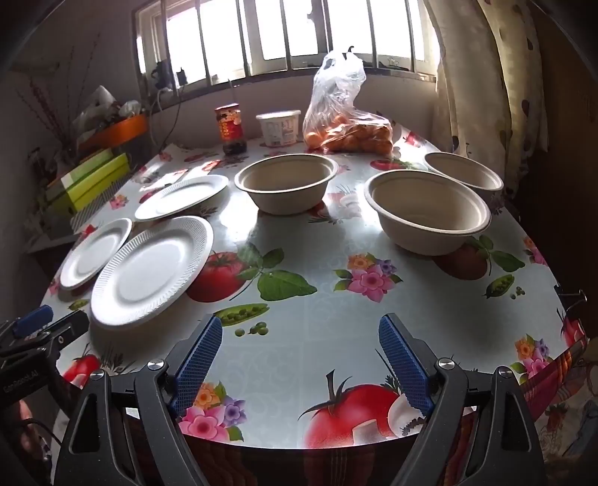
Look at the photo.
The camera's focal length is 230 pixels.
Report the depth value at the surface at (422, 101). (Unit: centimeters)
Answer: 57.0 centimeters
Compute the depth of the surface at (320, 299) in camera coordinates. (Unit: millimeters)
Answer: 181 millimeters
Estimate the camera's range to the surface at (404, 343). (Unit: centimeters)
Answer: 8.2 centimeters
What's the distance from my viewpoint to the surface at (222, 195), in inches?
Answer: 13.8 inches
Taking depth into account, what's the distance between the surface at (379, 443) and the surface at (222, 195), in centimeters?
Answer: 37.1 centimeters
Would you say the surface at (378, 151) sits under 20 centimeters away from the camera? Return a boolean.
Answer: False
